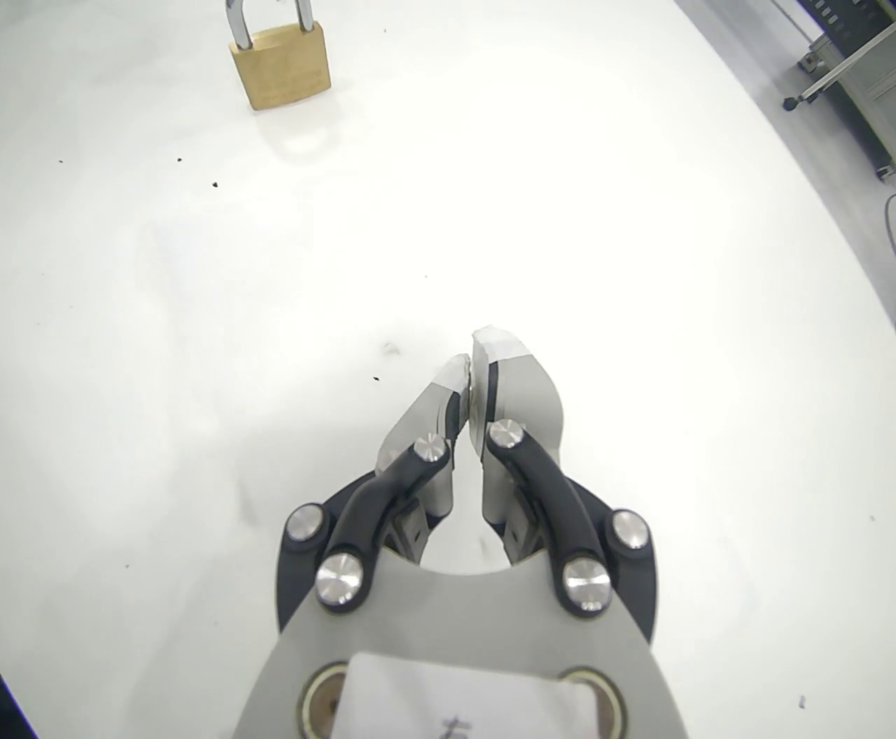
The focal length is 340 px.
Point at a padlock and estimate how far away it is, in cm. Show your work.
Pixel: (281, 63)
Opposite edges: (231, 56), (325, 43)
Apparent size = √((325 - 231)² + (56 - 43)²) = 95 px
Real size ≈ 4.4 cm
Distance = focal length · real size / apparent size = 340 · 4.4 / 95 = 15.7 cm
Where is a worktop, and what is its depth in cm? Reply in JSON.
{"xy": [630, 210], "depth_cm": 19.6}
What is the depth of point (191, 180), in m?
0.15
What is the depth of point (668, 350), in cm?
17.9
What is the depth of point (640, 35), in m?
0.24
